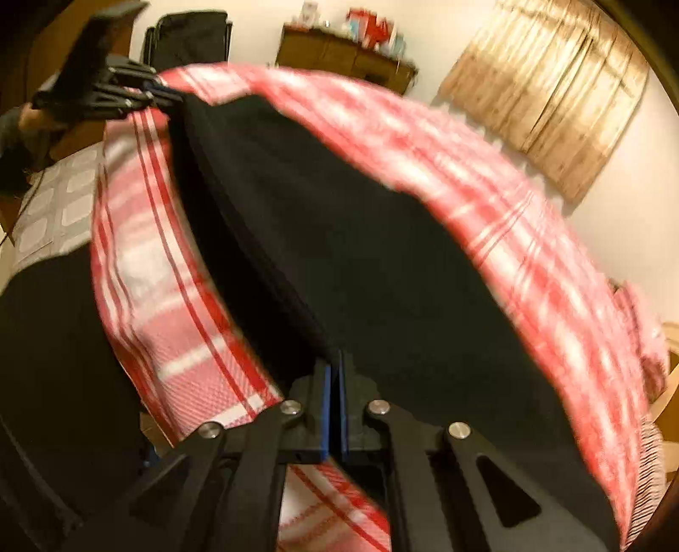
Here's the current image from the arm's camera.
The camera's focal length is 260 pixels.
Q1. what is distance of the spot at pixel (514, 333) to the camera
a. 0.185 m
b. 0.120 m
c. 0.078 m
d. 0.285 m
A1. a

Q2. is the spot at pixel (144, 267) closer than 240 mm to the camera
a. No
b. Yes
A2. b

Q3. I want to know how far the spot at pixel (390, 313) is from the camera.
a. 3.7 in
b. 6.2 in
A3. b

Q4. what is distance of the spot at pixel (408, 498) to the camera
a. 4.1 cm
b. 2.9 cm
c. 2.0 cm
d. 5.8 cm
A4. a

